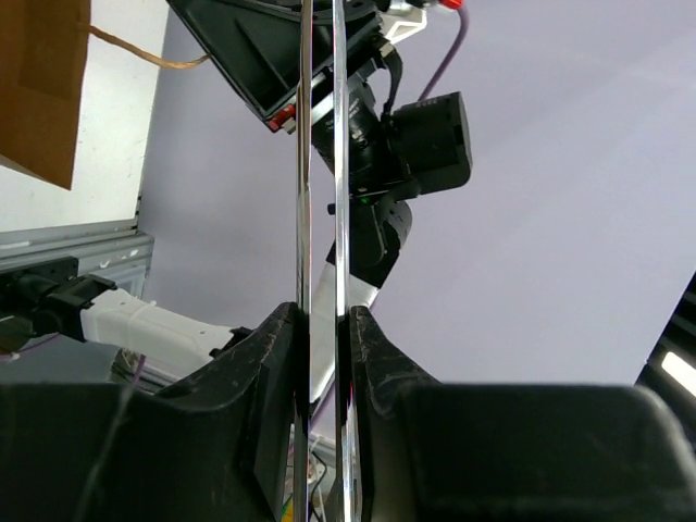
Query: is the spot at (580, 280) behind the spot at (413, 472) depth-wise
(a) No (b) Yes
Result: b
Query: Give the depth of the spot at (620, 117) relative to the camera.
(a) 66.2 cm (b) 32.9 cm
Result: a
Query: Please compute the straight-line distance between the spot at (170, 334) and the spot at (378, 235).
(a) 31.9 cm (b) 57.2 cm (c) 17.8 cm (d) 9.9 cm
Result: a
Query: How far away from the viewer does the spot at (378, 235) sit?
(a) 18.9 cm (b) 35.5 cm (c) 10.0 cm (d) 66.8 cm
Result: b
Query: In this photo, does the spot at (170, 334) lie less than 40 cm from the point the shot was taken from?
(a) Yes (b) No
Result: b
